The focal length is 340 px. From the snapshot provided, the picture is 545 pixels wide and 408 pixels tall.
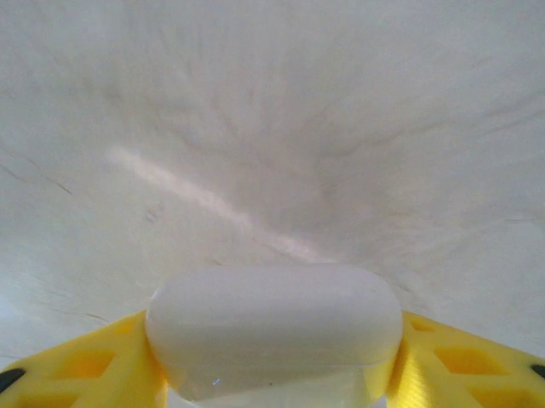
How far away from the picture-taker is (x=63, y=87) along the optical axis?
0.416ft

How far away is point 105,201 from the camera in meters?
0.143

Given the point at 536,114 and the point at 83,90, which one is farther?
the point at 83,90

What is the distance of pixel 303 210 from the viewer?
0.427 feet

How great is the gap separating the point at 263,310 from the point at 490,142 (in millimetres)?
98

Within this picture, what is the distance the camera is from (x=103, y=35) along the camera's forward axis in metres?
0.117

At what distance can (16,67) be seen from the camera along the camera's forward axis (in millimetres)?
127

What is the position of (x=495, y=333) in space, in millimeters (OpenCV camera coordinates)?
(94, 53, 137)

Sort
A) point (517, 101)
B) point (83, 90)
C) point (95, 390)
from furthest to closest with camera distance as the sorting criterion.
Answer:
point (83, 90) → point (517, 101) → point (95, 390)

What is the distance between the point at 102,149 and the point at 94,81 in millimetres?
26

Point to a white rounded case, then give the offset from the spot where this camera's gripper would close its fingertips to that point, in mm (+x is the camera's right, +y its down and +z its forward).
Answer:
(272, 327), offset (-1, -12, -30)

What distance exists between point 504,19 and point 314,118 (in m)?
0.062

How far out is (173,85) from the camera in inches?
4.74

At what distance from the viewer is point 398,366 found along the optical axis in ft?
0.205

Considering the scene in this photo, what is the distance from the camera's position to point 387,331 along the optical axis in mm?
64

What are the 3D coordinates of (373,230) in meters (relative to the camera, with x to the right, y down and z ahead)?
(0.040, 0.010, 0.129)

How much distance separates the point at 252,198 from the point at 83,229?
0.264ft

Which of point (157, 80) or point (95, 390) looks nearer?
point (95, 390)
